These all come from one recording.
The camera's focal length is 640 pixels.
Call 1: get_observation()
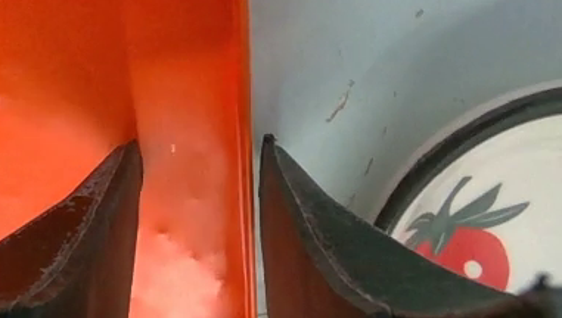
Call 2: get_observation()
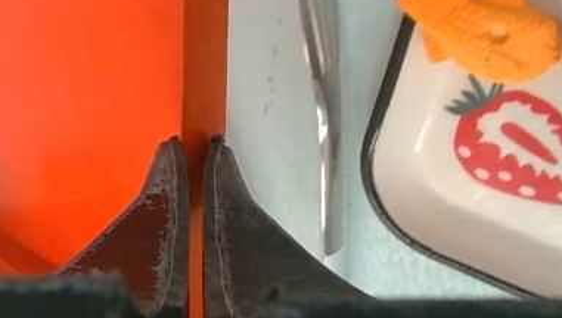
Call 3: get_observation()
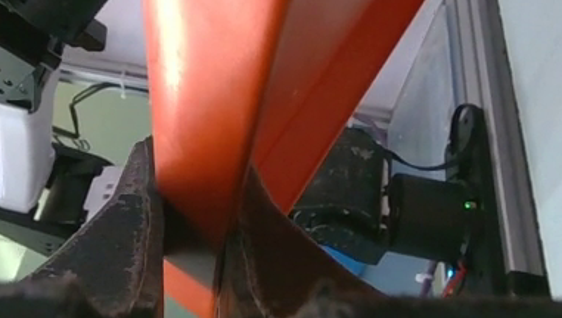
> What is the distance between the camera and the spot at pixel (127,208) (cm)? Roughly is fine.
Roughly 10 cm
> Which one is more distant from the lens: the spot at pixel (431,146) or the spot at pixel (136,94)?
The spot at pixel (136,94)
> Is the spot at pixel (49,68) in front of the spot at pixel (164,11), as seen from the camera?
No
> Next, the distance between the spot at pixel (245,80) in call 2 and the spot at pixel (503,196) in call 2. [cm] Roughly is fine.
Roughly 13 cm
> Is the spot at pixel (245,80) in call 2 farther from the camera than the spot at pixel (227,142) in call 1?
Yes
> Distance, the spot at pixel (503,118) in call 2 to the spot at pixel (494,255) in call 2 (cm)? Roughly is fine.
Roughly 7 cm
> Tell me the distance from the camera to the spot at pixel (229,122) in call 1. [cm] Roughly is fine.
Roughly 15 cm
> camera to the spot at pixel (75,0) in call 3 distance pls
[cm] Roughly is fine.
Roughly 33 cm
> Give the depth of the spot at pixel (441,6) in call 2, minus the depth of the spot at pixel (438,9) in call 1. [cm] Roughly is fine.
10 cm
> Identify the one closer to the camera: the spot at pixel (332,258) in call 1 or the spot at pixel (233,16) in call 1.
The spot at pixel (332,258) in call 1
